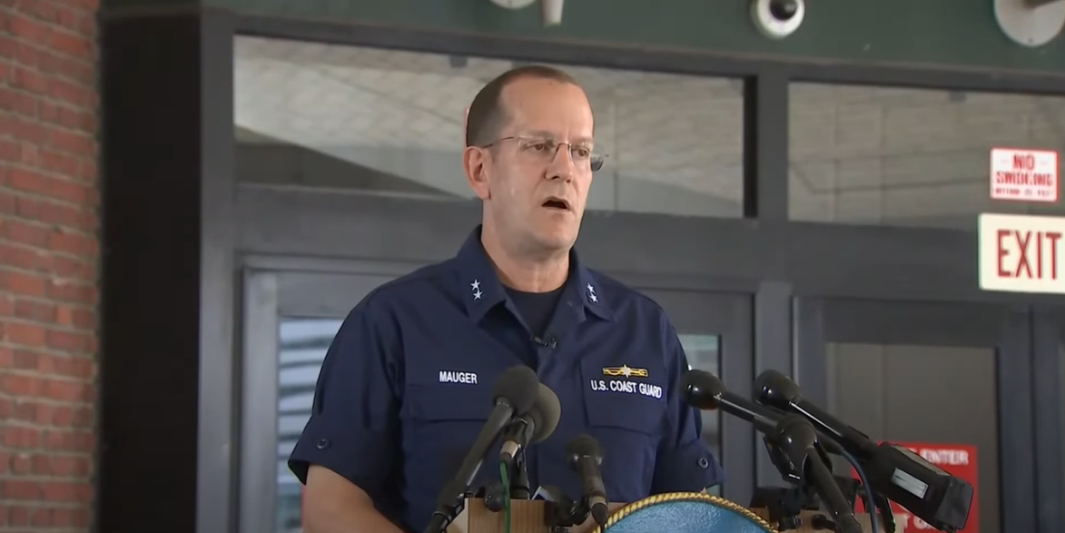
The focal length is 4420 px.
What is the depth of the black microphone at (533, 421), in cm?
680.4
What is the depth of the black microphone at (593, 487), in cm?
670.6
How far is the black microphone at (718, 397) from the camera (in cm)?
769.6
